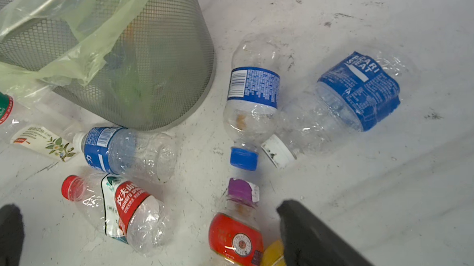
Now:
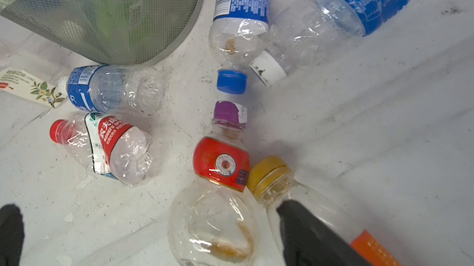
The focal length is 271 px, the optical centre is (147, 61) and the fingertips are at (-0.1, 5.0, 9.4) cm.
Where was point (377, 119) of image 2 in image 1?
[376, 209]
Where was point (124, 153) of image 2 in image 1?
[142, 225]
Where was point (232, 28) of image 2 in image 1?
[245, 110]
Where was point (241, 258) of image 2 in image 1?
out of view
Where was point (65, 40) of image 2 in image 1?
[85, 102]
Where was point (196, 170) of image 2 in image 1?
[212, 246]
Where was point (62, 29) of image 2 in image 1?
[84, 92]
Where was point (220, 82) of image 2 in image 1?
[233, 158]
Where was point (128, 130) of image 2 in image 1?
[146, 199]
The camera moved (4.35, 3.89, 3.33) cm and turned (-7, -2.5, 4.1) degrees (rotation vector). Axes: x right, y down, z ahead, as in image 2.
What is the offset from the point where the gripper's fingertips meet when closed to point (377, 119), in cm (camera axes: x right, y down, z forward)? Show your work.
Same point in image 1: (376, 209)
Lens distortion: small, but non-square pixels can throw off triangulation
Depth by eye ≈ 23.6 cm
Right of the camera ≈ 20.1 cm
Down from the camera ≈ 4.8 cm
From the fingertips = (right, down, depth) − fingertips = (20.1, 4.8, 23.6) − (-0.1, 5.0, 9.4) = (20.2, -0.2, 14.2) cm
Is that point where the fingertips would close? no
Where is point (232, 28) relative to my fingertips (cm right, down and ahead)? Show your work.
Same point in image 1: (245, 110)
Lens distortion: small, but non-square pixels can throw off triangulation
Depth by eye ≈ 28.7 cm
Right of the camera ≈ 9.0 cm
Down from the camera ≈ -3.3 cm
From the fingertips = (right, down, depth) − fingertips = (9.0, -3.3, 28.7) − (-0.1, 5.0, 9.4) = (9.1, -8.3, 19.3) cm
Is that point where the fingertips would close? no
